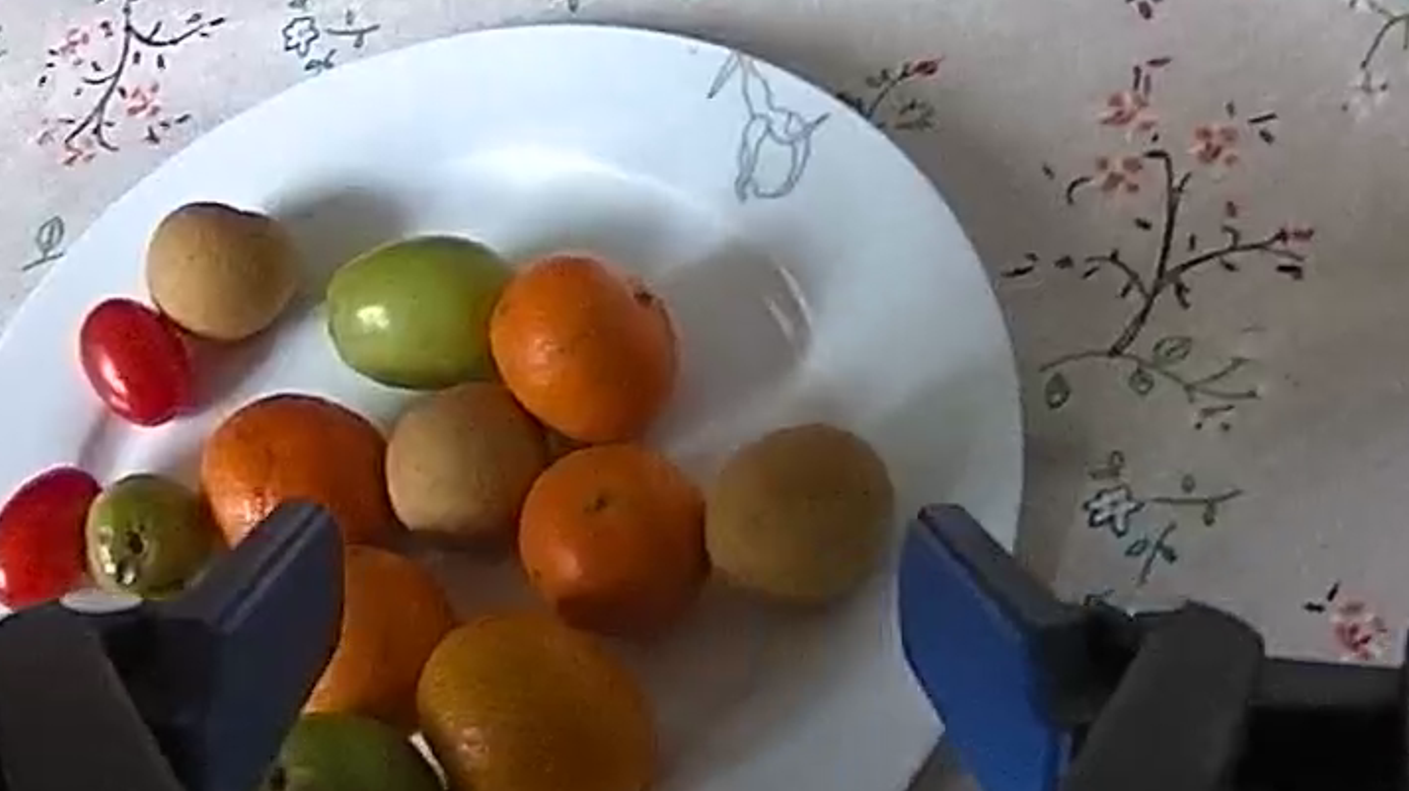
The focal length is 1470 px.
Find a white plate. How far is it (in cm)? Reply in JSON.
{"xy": [814, 273], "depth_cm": 26.1}
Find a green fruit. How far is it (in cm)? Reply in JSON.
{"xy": [409, 308], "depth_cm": 25.6}
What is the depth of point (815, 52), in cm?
31.1
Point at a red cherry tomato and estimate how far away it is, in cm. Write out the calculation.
Location: (135, 354)
Edges: (106, 300), (166, 420)
Span in pixels = √((166 − 106)² + (420 − 300)²) = 134 px
Real span ≈ 2.7 cm
Depth = focal length × real span / span in pixels = 1470 × 2.7 / 134 = 29.6 cm
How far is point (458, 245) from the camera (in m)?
0.26
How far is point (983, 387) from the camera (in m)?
0.23
